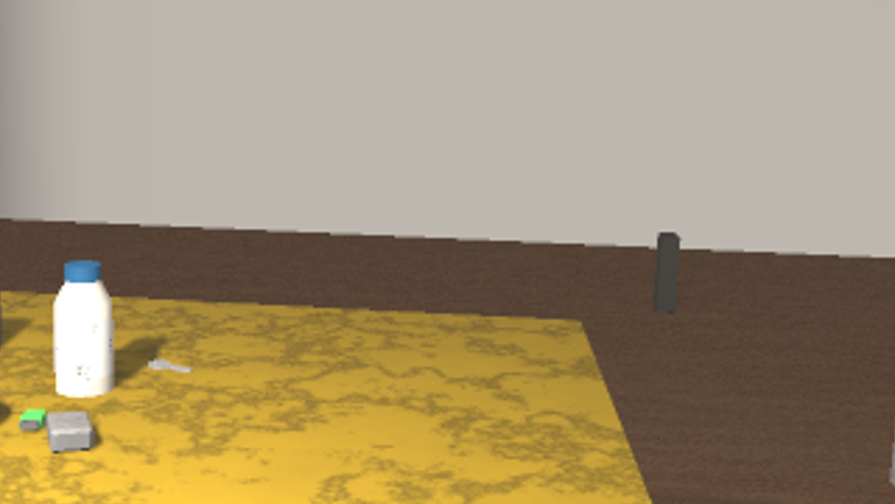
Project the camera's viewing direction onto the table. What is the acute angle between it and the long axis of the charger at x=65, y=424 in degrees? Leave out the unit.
24

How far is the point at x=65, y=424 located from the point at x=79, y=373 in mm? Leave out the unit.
117

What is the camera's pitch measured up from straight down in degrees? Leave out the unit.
79

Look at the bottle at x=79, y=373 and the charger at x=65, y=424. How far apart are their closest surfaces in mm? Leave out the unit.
68

